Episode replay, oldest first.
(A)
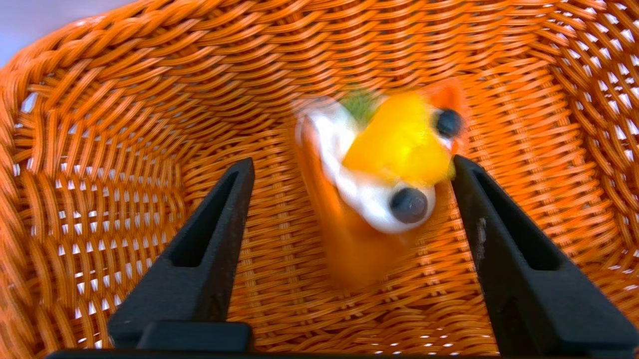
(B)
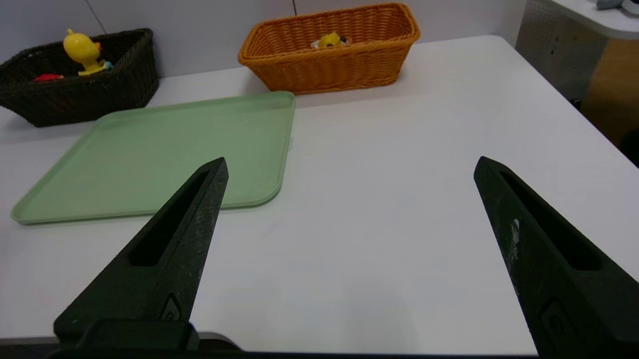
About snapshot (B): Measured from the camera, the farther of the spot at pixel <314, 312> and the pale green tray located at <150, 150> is the pale green tray located at <150, 150>.
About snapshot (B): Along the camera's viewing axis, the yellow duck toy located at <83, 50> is 60.7 centimetres out.
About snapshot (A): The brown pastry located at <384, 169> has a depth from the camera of 13.6 centimetres.
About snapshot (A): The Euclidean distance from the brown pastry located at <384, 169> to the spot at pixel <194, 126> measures 12.1 centimetres.
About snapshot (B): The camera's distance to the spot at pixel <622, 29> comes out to 56.8 centimetres.
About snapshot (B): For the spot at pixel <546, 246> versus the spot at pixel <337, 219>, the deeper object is the spot at pixel <337, 219>.
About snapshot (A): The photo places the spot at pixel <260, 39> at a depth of 15.4 centimetres.
